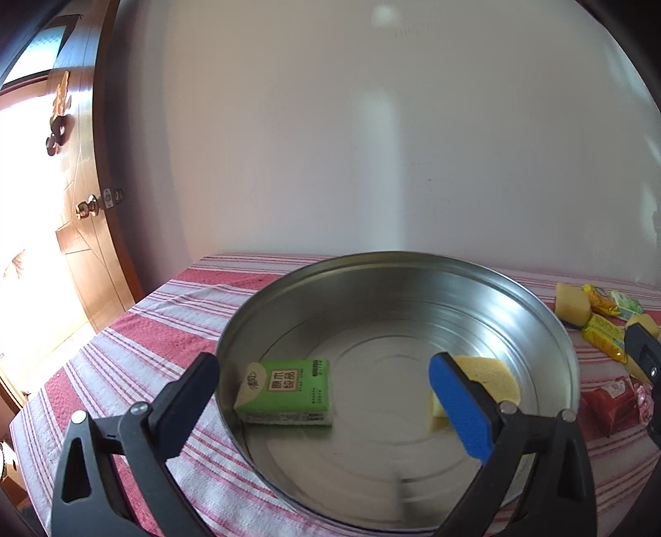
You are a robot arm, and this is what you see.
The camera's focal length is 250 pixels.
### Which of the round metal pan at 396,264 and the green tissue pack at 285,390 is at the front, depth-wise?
the green tissue pack

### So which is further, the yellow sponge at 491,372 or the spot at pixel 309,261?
the spot at pixel 309,261

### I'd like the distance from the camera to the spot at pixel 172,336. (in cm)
~26.6 centimeters

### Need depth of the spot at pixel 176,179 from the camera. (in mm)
~487 millimeters

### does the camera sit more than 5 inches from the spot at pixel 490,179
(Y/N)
Y

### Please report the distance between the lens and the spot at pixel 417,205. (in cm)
~36.6 centimeters

